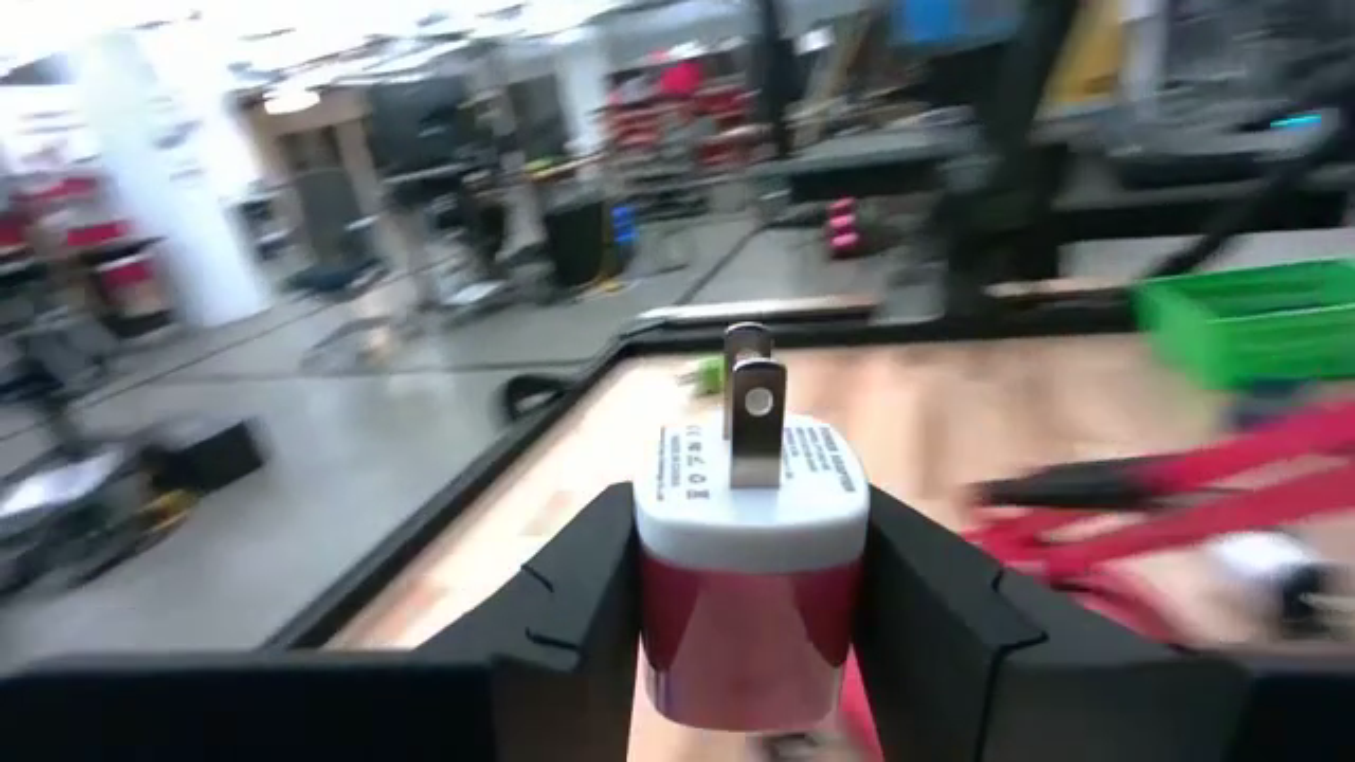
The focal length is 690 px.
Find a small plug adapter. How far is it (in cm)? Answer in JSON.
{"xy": [752, 555], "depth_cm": 8.0}
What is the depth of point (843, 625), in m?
0.087
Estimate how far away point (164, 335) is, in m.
4.633
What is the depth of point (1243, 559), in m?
0.297
